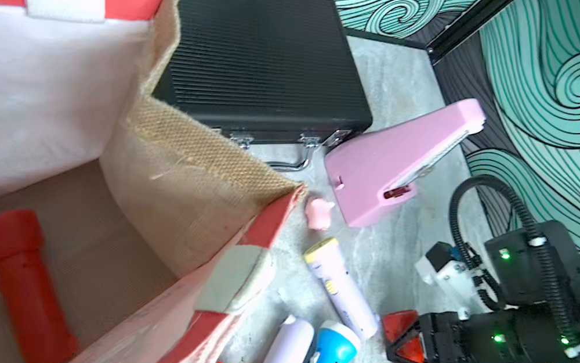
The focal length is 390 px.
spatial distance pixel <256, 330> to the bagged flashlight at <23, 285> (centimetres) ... 23
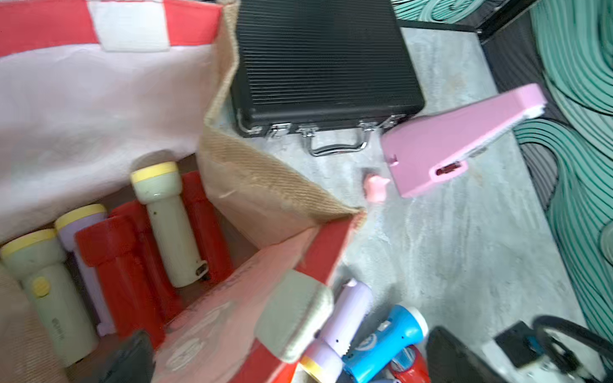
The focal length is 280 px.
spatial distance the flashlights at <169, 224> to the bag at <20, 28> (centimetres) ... 19
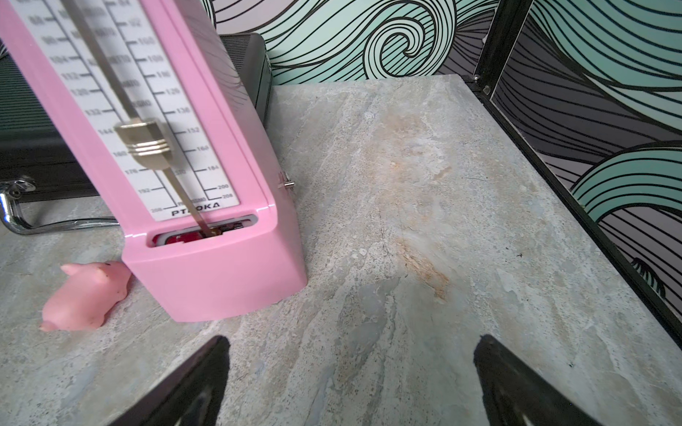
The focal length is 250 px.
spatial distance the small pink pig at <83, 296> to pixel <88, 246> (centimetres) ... 7
